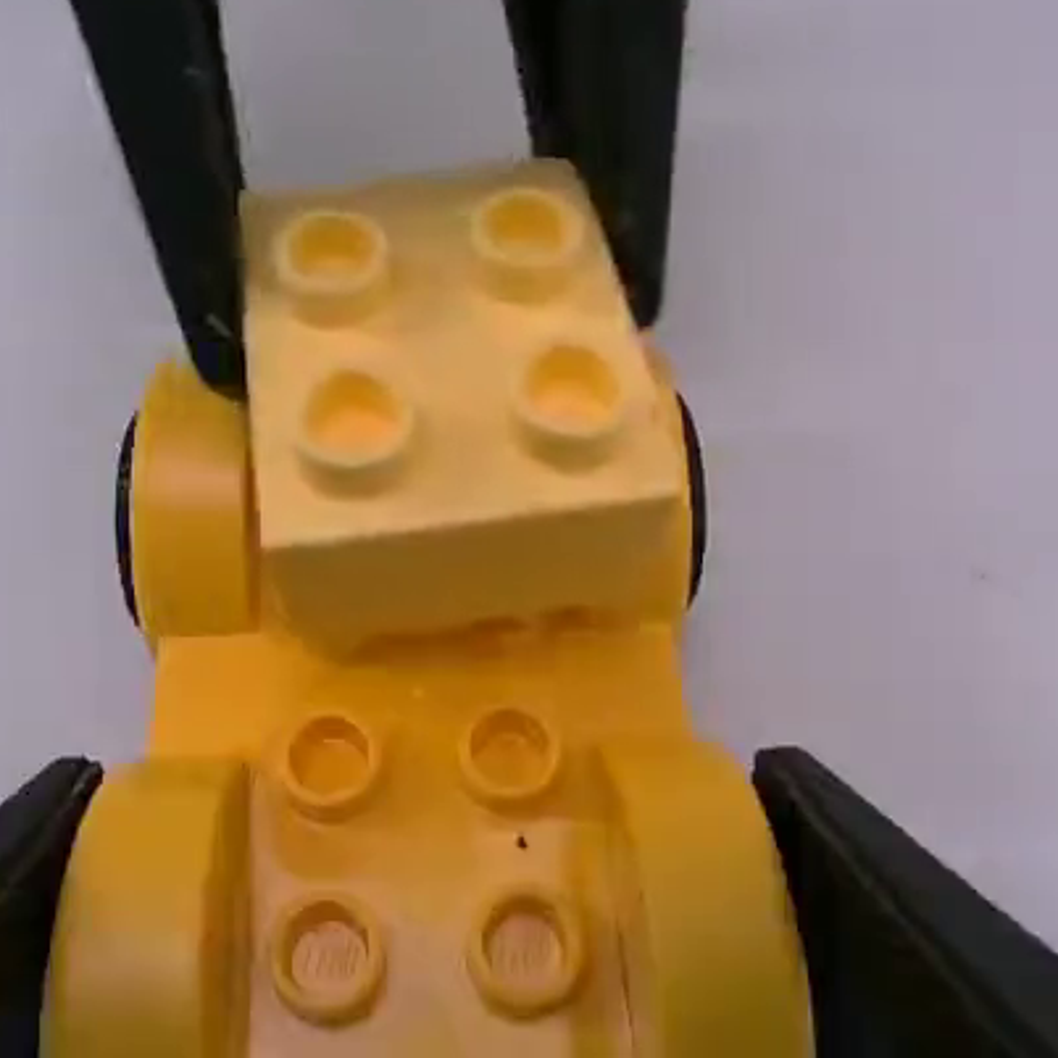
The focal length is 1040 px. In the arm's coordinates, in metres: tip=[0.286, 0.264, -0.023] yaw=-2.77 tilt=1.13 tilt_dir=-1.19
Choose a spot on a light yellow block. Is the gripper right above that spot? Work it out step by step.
Light yellow block: pixel (430, 361)
Spot straight below the gripper: (439, 816)
Gap right in the image ≈ 0.001 m
Gap up in the image ≈ 0.027 m
Image right, in the arm's axes = (cos(yaw), sin(yaw)) = (cos(-2.77), sin(-2.77)) = (-0.932, -0.363)
Image up, in the arm's axes = (-sin(yaw), cos(yaw)) = (0.363, -0.932)
Move = gap right · image right + gap up · image up = 0.001 · (-0.932, -0.363) + 0.027 · (0.363, -0.932) = (0.009, -0.026) m
Goal = tip + move = (0.286, 0.264) + (0.009, -0.026) = (0.295, 0.238) m
Distance to move = √(0.009² + (-0.026)²) = 0.028 m
Lined up (within 0.02 m)? 0.028 ≥ 0.02, so no
